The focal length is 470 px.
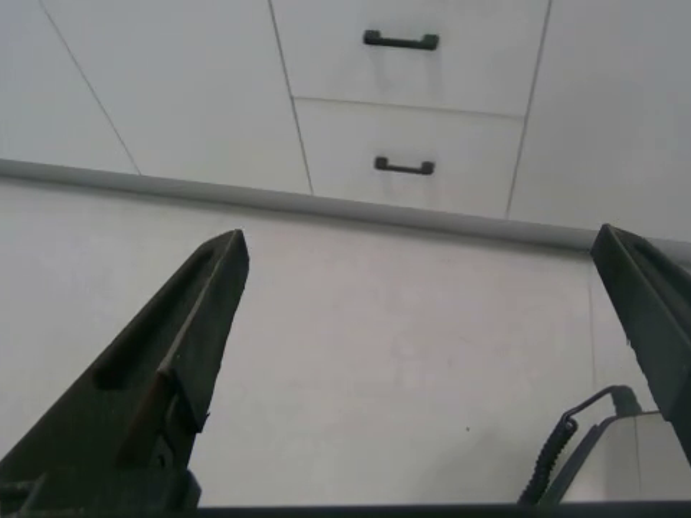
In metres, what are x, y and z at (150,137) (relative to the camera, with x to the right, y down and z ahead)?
(-0.371, -0.233, 0.934)

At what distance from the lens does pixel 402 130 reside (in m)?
0.757

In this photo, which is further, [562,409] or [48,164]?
[48,164]

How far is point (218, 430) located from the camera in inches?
30.30

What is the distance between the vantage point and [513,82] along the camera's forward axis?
0.647 m

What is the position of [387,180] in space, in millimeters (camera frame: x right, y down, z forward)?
(76, -141, 844)

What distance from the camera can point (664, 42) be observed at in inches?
21.82

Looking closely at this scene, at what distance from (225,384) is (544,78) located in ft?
2.280

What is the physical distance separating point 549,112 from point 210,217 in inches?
28.66

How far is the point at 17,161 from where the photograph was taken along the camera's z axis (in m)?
1.117

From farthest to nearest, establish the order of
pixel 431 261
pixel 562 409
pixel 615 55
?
pixel 431 261 > pixel 562 409 > pixel 615 55

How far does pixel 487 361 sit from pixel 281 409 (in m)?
0.355

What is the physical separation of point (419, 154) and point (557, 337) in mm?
404

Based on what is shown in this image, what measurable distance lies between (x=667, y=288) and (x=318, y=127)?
2.451 feet

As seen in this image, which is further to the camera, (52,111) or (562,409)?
(52,111)

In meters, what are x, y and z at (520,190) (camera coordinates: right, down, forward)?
(0.298, -0.117, 0.781)

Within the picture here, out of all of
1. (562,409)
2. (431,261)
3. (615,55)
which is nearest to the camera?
(615,55)

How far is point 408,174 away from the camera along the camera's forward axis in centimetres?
82.3

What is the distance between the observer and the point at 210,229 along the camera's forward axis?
1.048 meters

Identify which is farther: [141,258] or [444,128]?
[141,258]

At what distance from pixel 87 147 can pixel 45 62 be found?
183mm

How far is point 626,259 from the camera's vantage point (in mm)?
106

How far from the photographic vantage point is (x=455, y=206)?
847mm
